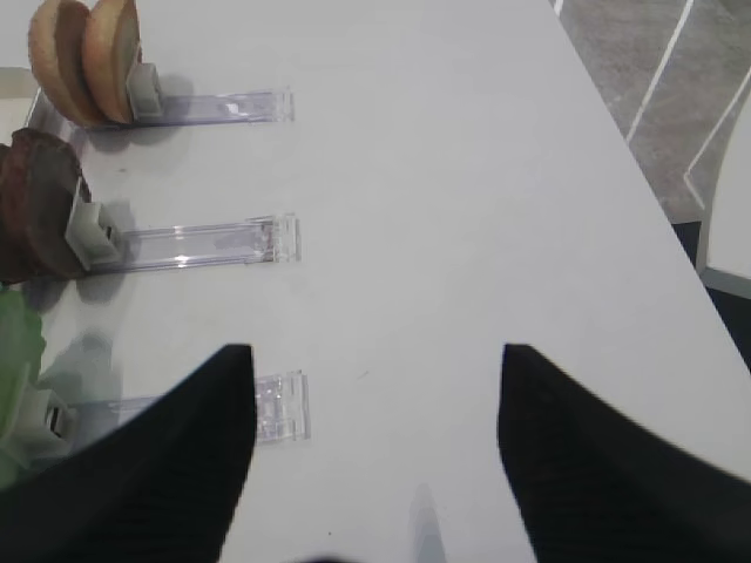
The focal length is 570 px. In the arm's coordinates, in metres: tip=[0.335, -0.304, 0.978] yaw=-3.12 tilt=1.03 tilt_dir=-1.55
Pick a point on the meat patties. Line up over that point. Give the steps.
Meat patties: at (38, 205)
Going straight down, the gripper lands: below the image
Offset right in the image ≈ -0.169 m
Offset up in the image ≈ 0.153 m
Image right, in the arm's axes = (cos(yaw), sin(yaw)) = (cos(-3.12), sin(-3.12)) = (-1.000, -0.022)
Image up, in the arm's axes = (-sin(yaw), cos(yaw)) = (0.022, -1.000)
Move = offset right × image right + offset up × image up = -0.169 × (-1.000, -0.022) + 0.153 × (0.022, -1.000) = (0.172, -0.149) m
New position = tip + move = (0.335, -0.304) + (0.172, -0.149) = (0.507, -0.453) m
Distance to move = √(0.172² + (-0.149)²) = 0.228 m
Lined up before moving (within 0.02 m)? 0.228 ≥ 0.02, so no
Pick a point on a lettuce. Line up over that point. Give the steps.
Lettuce: at (14, 388)
Going straight down, the gripper lands: below the image
Offset right in the image ≈ -0.155 m
Offset up in the image ≈ 0.061 m
Image right, in the arm's axes = (cos(yaw), sin(yaw)) = (cos(-3.12), sin(-3.12)) = (-1.000, -0.022)
Image up, in the arm's axes = (-sin(yaw), cos(yaw)) = (0.022, -1.000)
Move = offset right × image right + offset up × image up = -0.155 × (-1.000, -0.022) + 0.061 × (0.022, -1.000) = (0.156, -0.058) m
New position = tip + move = (0.335, -0.304) + (0.156, -0.058) = (0.491, -0.362) m
Distance to move = √(0.156² + (-0.058)²) = 0.166 m
Lined up before moving (within 0.02 m)? 0.166 ≥ 0.02, so no
